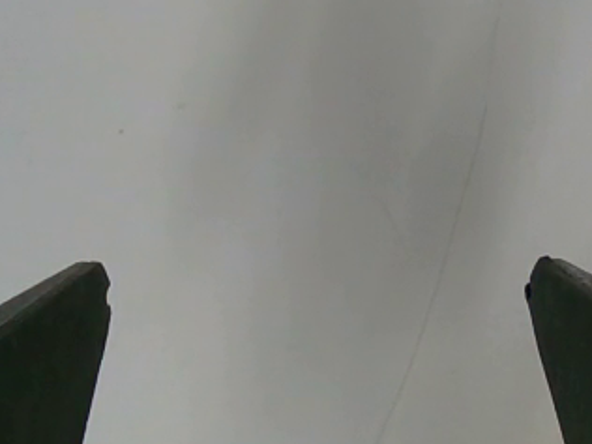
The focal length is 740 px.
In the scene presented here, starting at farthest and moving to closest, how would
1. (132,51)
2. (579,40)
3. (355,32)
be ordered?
(132,51) → (355,32) → (579,40)

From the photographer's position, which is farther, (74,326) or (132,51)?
(132,51)

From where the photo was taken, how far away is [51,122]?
16.29 inches

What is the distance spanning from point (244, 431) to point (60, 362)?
0.880 feet

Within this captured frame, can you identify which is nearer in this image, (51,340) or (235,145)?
(51,340)

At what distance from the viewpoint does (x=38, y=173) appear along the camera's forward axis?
415 mm

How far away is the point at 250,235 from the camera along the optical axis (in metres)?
0.38

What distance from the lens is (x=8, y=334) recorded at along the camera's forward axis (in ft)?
0.35

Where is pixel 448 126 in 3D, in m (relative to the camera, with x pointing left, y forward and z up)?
(-0.075, 0.356, 0.047)

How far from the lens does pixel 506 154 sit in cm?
34.8

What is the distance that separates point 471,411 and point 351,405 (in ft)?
0.19

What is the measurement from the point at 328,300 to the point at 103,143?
15.1cm

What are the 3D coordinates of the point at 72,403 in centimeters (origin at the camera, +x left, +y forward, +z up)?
(3.9, 13.1, -3.2)

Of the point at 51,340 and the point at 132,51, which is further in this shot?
the point at 132,51

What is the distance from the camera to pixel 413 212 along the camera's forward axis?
0.36 metres

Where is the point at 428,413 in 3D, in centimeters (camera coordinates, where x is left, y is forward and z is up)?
(-6.4, 35.5, -9.2)

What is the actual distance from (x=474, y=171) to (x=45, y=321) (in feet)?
0.88

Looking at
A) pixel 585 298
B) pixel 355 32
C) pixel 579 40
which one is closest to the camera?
pixel 585 298

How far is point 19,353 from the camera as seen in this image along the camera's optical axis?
108mm

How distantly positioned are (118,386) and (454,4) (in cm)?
26.4

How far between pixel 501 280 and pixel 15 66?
0.961 feet

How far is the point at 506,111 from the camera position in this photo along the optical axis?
348mm

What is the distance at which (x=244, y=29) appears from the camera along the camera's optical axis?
0.39 meters
